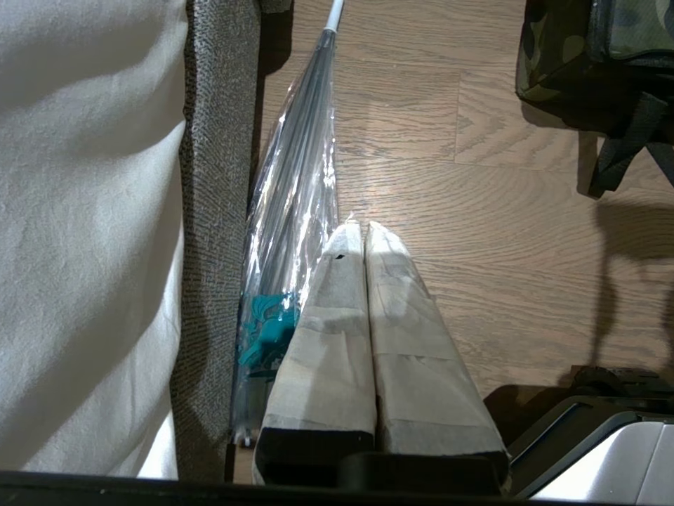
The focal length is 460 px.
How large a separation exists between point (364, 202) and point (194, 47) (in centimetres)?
35.0

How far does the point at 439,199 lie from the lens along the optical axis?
62.0 centimetres

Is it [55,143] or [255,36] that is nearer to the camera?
[55,143]

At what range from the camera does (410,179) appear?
62.1 centimetres

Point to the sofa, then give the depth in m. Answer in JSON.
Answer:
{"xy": [213, 210], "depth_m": 0.350}

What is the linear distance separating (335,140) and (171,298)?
0.417 metres

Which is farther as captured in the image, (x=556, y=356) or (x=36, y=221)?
(x=556, y=356)

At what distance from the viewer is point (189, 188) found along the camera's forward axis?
299 millimetres

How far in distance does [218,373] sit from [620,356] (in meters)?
0.524

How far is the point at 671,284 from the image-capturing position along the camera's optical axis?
24.31 inches

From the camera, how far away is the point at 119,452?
0.209 m

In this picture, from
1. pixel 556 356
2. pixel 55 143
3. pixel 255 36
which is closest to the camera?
pixel 55 143

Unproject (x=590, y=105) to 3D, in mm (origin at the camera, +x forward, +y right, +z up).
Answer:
(584, 315, 185)

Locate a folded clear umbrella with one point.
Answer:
[298,189]

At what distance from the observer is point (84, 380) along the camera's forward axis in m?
0.177

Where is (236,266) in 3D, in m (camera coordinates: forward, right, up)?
(0.454, -0.101, -0.013)

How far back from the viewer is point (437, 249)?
61.6 centimetres

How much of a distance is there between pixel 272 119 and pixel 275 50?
98mm

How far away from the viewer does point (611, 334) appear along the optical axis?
2.009 ft
